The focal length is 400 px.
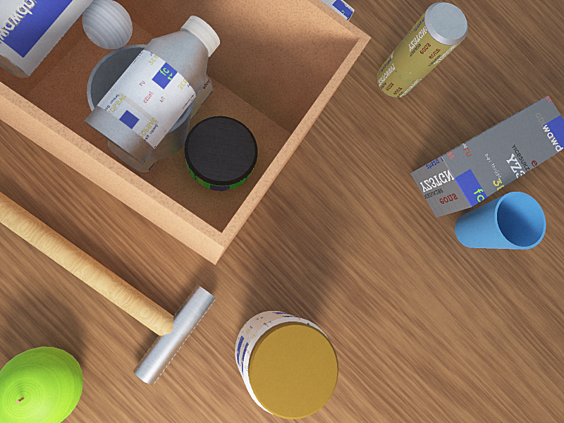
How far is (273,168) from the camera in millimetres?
279

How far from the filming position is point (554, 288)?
21.90 inches

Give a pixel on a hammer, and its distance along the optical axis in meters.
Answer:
(114, 290), 0.426 meters

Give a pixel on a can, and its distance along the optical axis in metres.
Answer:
(422,48), 0.456 metres

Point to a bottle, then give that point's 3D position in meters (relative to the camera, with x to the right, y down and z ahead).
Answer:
(155, 89), at (-0.093, -0.089, 0.293)

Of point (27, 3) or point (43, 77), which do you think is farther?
point (43, 77)

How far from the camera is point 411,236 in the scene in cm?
53.0

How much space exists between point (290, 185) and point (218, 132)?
0.114m

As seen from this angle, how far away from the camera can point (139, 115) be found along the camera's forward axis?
0.291 metres

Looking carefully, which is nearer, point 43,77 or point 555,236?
point 43,77

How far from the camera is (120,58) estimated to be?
35.9cm

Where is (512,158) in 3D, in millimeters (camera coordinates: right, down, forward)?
(285, -66, 493)

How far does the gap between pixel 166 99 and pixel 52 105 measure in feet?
0.836

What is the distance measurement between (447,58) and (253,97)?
1.015 ft

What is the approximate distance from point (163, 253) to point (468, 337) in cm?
40.1

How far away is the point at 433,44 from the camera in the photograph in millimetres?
443

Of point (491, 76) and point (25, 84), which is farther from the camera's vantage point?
point (491, 76)

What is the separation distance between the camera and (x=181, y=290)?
1.518 ft

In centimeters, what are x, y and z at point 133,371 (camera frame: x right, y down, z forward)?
(-15.6, 16.8, 42.1)

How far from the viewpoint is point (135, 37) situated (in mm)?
505
